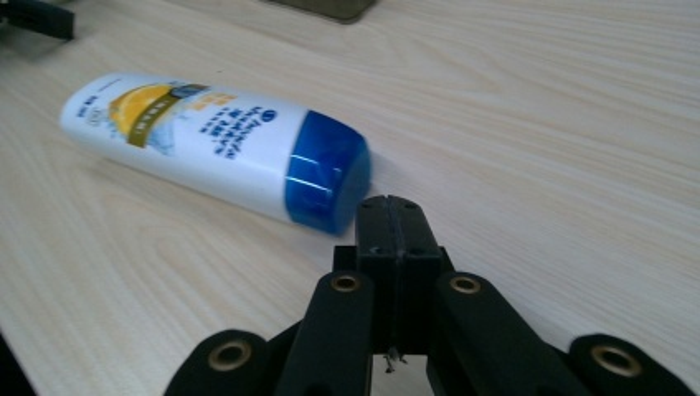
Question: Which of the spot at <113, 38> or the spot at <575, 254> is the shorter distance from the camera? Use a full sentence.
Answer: In the comparison between the spot at <113, 38> and the spot at <575, 254>, the closer to the camera is the spot at <575, 254>.

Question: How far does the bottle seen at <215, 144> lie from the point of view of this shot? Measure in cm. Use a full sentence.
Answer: The photo places the bottle seen at <215, 144> at a depth of 15.6 centimetres.

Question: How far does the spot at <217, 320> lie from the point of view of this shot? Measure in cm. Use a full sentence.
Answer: The camera depth at the spot at <217, 320> is 14.6 centimetres.

